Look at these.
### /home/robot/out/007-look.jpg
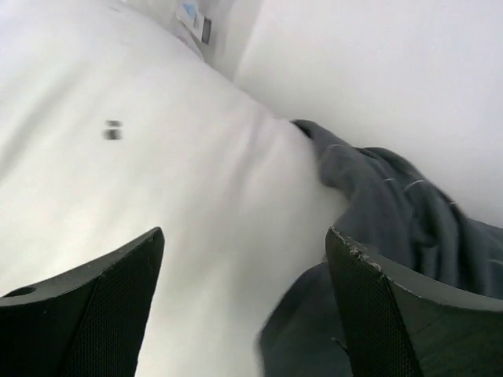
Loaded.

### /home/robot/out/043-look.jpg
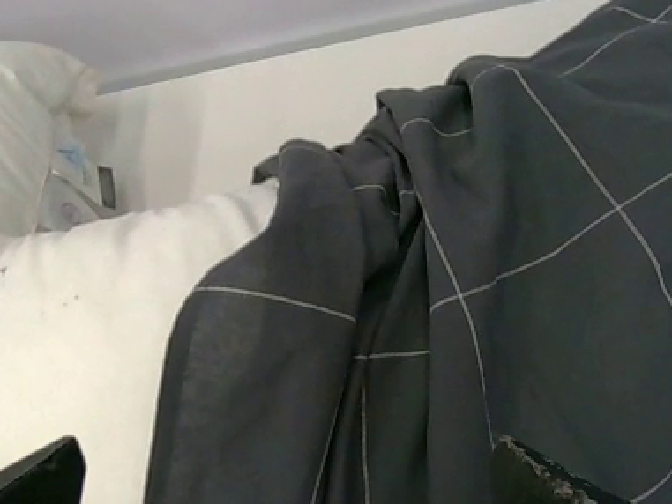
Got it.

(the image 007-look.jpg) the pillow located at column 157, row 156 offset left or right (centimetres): 6.1 to the left
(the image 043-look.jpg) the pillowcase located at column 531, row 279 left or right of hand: right
